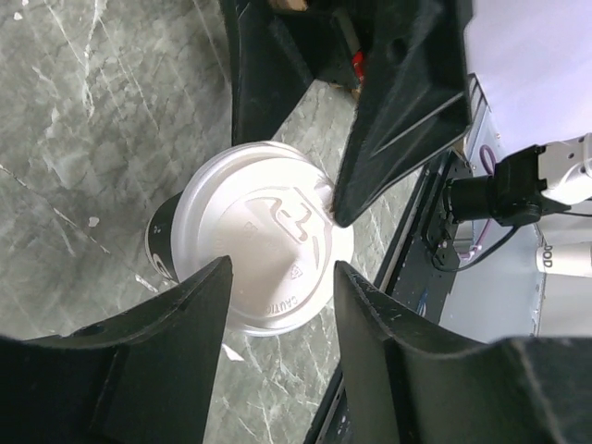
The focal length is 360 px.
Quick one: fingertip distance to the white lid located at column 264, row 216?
2.8 centimeters
